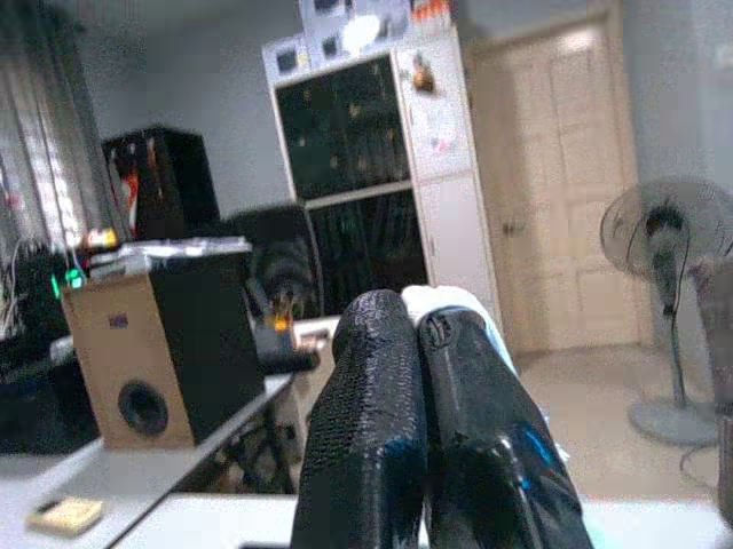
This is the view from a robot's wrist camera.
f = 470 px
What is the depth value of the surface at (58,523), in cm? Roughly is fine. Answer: ~70 cm
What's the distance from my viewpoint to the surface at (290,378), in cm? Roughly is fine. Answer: ~118 cm
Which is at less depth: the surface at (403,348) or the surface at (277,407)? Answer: the surface at (403,348)
